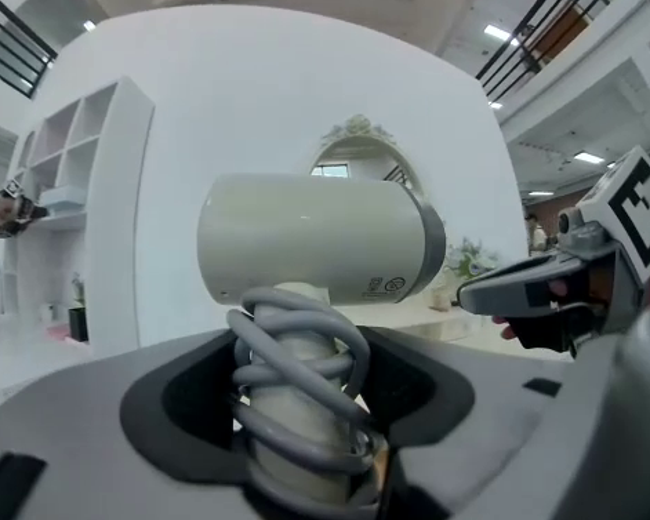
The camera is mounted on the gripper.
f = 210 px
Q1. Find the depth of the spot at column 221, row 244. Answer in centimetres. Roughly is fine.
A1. 9 centimetres.

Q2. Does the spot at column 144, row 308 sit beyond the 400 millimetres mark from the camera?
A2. Yes.

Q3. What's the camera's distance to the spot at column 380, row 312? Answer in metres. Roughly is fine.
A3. 0.73 metres.

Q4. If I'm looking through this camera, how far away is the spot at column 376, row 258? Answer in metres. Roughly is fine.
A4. 0.10 metres.

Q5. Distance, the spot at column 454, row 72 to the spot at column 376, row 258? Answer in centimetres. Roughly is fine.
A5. 149 centimetres.

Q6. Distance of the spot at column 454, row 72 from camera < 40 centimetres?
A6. No.

